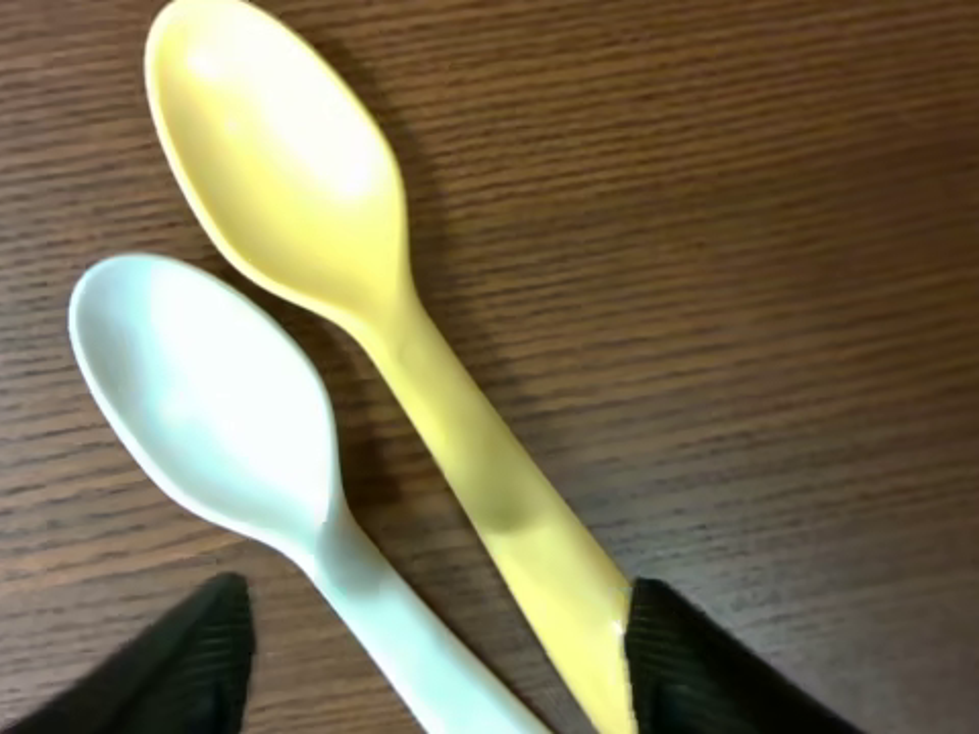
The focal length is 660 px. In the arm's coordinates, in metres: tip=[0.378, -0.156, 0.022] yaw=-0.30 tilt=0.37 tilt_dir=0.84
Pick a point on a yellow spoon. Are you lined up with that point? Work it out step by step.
Yellow spoon: pixel (270, 135)
Going straight down, the gripper lands at: (411, 529)
Gap right in the image ~ -0.025 m
Gap up in the image ~ 0.072 m
Image right, in the arm's axes = (cos(yaw), sin(yaw)) = (cos(-0.30), sin(-0.30)) = (0.955, -0.296)
Image up, in the arm's axes = (-sin(yaw), cos(yaw)) = (0.296, 0.955)
Move = gap right * image right + gap up * image up = -0.025 * (0.955, -0.296) + 0.072 * (0.296, 0.955) = (-0.003, 0.076) m
New position = tip + move = (0.378, -0.156) + (-0.003, 0.076) = (0.375, -0.080) m
Distance to move = sqrt((-0.003)**2 + 0.076**2) = 0.076 m
Lined up (within 0.02 m)? 0.076 >= 0.02, so no
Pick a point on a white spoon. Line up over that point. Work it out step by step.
White spoon: pixel (202, 378)
Going straight down, the gripper lands at: (411, 529)
Gap right in the image ~ -0.037 m
Gap up in the image ~ 0.029 m
Image right, in the arm's axes = (cos(yaw), sin(yaw)) = (cos(-0.30), sin(-0.30)) = (0.955, -0.296)
Image up, in the arm's axes = (-sin(yaw), cos(yaw)) = (0.296, 0.955)
Move = gap right * image right + gap up * image up = -0.037 * (0.955, -0.296) + 0.029 * (0.296, 0.955) = (-0.027, 0.039) m
New position = tip + move = (0.378, -0.156) + (-0.027, 0.039) = (0.351, -0.117) m
Distance to move = sqrt((-0.027)**2 + 0.039**2) = 0.047 m
Already lined up (within 0.02 m)? 0.047 >= 0.02, so no
